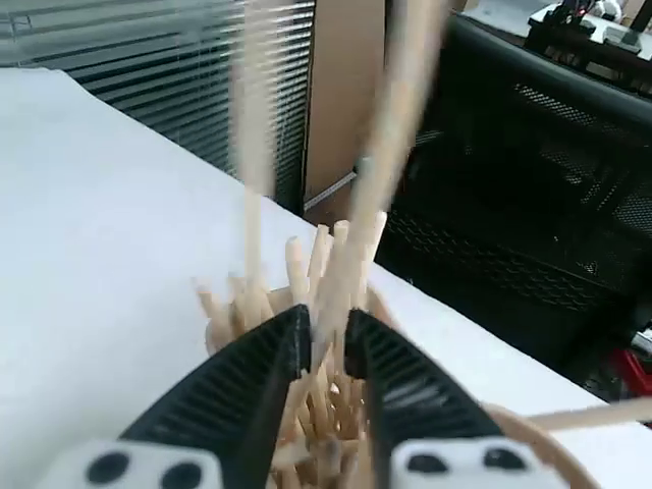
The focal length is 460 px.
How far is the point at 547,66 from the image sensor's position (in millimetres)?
403

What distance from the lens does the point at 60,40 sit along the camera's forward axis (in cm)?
67.1

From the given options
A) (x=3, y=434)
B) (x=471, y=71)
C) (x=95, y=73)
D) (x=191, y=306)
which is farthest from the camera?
(x=95, y=73)

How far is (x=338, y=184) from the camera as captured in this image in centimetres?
130.7

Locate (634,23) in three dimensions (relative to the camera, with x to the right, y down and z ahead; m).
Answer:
(0.787, -0.584, 1.206)

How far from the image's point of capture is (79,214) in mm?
419

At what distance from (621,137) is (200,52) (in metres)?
0.77

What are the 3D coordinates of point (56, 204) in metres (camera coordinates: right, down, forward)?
(-0.256, -0.037, 0.422)

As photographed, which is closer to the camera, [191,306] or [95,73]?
[191,306]

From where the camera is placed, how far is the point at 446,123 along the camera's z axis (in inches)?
22.70

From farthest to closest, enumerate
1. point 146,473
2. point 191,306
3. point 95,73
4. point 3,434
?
point 95,73 → point 191,306 → point 3,434 → point 146,473

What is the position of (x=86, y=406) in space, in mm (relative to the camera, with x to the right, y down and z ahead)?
(-159, 103, 294)

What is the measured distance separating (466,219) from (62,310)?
50.2 cm

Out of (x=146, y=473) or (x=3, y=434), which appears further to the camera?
(x=3, y=434)

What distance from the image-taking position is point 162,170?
49.1 cm

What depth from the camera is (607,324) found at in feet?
2.06

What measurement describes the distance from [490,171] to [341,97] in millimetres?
661

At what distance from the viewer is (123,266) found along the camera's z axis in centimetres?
38.5

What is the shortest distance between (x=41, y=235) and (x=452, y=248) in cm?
51.7

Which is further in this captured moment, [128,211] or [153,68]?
[153,68]

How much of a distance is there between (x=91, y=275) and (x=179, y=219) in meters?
0.10

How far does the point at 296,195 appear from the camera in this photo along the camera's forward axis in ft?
4.41

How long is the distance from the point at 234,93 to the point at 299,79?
6.98 inches
